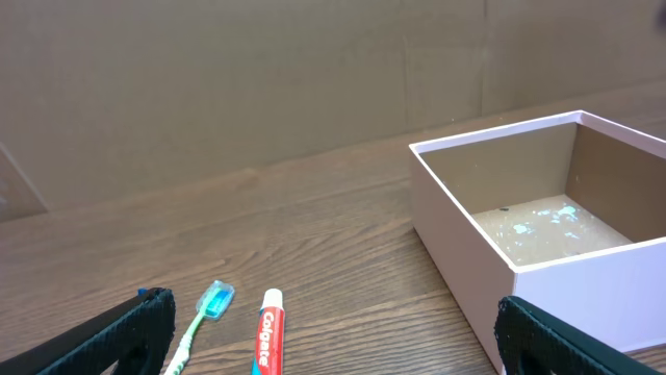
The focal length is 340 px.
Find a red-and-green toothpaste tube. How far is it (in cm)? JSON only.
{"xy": [269, 352], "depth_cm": 26.0}
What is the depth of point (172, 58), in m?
0.51
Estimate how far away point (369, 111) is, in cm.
60.0
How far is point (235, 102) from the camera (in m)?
0.55
